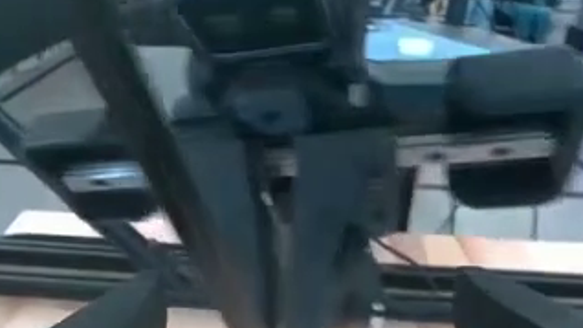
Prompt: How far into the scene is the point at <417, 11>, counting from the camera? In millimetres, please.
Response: 1187 millimetres.

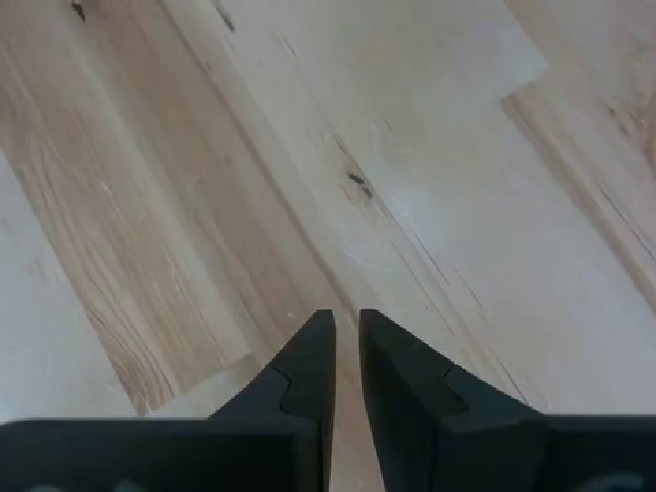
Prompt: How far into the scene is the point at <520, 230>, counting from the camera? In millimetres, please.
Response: 143 millimetres.

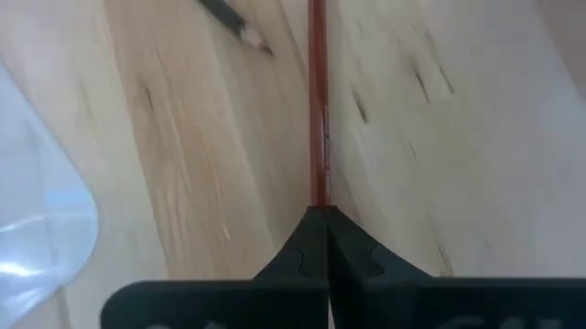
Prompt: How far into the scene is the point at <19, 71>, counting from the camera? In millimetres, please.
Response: 108 millimetres.

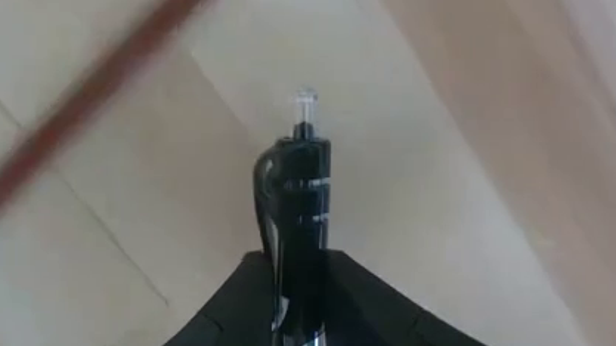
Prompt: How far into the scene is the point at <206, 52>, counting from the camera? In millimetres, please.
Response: 113 millimetres.

